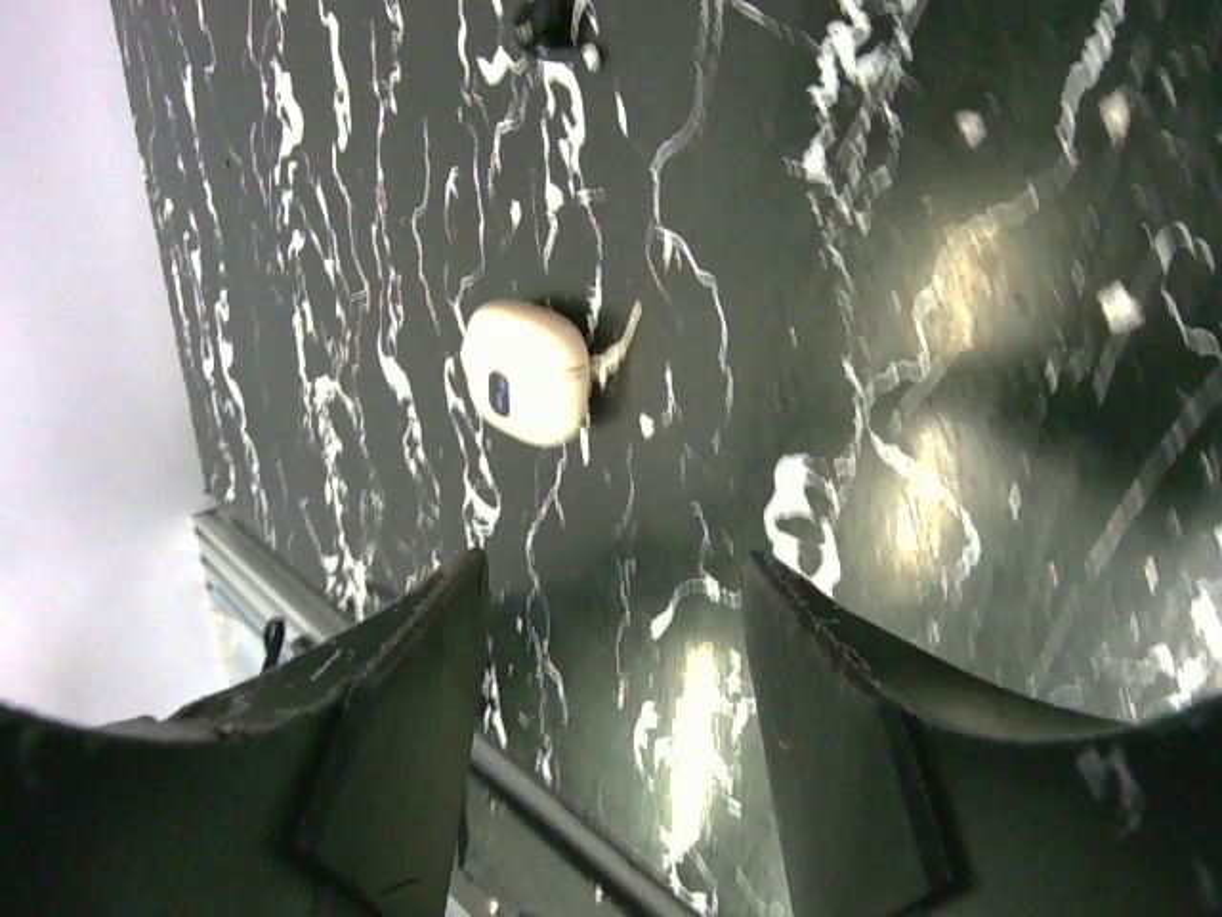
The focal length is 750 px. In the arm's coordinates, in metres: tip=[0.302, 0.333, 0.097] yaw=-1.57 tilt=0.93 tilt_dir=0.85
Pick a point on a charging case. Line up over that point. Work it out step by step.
Charging case: pixel (524, 354)
Spot straight below the gripper: (828, 469)
Offset right in the picture ≈ -0.100 m
Offset up in the picture ≈ 0.023 m
Picture right, in the arm's axes = (cos(yaw), sin(yaw)) = (cos(-1.57), sin(-1.57)) = (0.001, -1.000)
Picture up, in the arm's axes = (-sin(yaw), cos(yaw)) = (1.000, 0.001)
Move = offset right × picture right + offset up × picture up = -0.100 × (0.001, -1.000) + 0.023 × (1.000, 0.001) = (0.023, 0.100) m
New position = tip + move = (0.302, 0.333) + (0.023, 0.100) = (0.325, 0.433) m
Distance to move = √(0.023² + 0.100²) = 0.103 m
Lined up already (within 0.02 m)? 0.103 ≥ 0.02, so no
